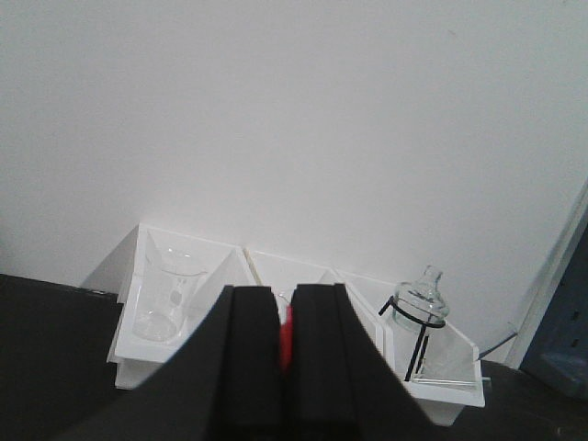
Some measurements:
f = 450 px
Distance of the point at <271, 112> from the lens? Looks like 653 mm.
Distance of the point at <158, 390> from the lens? Looks like 75 mm.
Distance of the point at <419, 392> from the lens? Looks like 571 mm.
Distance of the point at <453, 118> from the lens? Looks like 737 mm.
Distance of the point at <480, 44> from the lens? Looks like 712 mm.
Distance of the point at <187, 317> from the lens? Looks like 634 mm.
